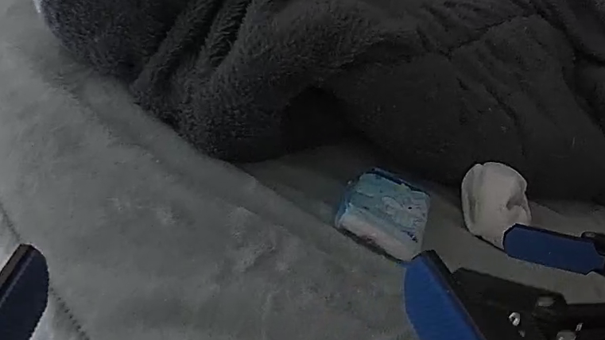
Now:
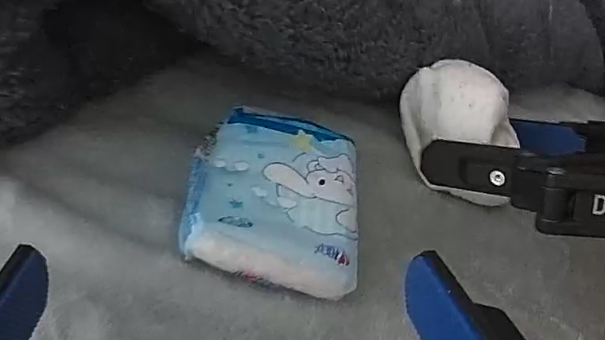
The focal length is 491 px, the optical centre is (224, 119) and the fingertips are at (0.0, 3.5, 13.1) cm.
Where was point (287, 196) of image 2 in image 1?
[391, 210]
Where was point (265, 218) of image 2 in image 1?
[379, 216]
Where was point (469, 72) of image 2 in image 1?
[504, 170]
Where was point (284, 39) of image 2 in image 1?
[402, 135]
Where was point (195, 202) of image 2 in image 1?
[345, 205]
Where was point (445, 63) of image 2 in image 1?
[491, 163]
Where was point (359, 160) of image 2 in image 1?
[431, 204]
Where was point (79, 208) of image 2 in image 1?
[286, 196]
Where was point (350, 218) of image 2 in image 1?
[422, 225]
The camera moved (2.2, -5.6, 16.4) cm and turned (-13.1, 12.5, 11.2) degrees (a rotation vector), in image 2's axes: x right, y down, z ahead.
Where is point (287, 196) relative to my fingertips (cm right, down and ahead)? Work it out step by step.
Same point in image 1: (391, 210)
Lens distortion: small
Corrected for the turn = (391, 210) rotated by (13.1, -12.5, -11.2) degrees = (280, 73)
Disparity in y = 73 − 196 = -123 px
Pixels from centre = 73 − 119 = -46 px
Depth = (focal length × move down − pixels from centre × move ahead) ÷ disparity = (491 × (-5.6) − (-46) × 16.4) ÷ (-123) = (-2749.6 − (-754.4)) ÷ (-123) = -1995.2 ÷ (-123) = 16.2 cm
Right of the camera = (x − centre x) × depth ÷ focal length = (287 − 224) × 16.2 ÷ 491 = 2.1 cm
Down from the camera = (y − centre y) × depth ÷ focal length = (196 − 119) × 16.2 ÷ 491 = 2.5 cm
From the fingertips = (right, down, depth) − fingertips = (2.1, 2.5, 16.2) − (0.0, 3.5, 13.1) = (2.1, -1.0, 3.1) cm
If I closed now, would that point be between the fingertips? no
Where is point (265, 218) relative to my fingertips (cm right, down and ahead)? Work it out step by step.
Same point in image 1: (379, 216)
Lens distortion: small
Corrected for the turn = (379, 216) rotated by (13.1, -12.5, -11.2) degrees = (270, 81)
Disparity in y = 81 − 218 = -137 px
Pixels from centre = 81 − 119 = -38 px
Depth = (focal length × move down − pixels from centre × move ahead) ÷ disparity = (491 × (-5.6) − (-38) × 16.4) ÷ (-137) = (-2749.6 − (-623.2)) ÷ (-137) = -2126.4 ÷ (-137) = 15.5 cm
Right of the camera = (x − centre x) × depth ÷ focal length = (265 − 224) × 15.5 ÷ 491 = 1.3 cm
Down from the camera = (y − centre y) × depth ÷ focal length = (218 − 119) × 15.5 ÷ 491 = 3.1 cm
From the fingertips = (right, down, depth) − fingertips = (1.3, 3.1, 15.5) − (0.0, 3.5, 13.1) = (1.3, -0.4, 2.4) cm
If I closed now, would that point be between the fingertips? no
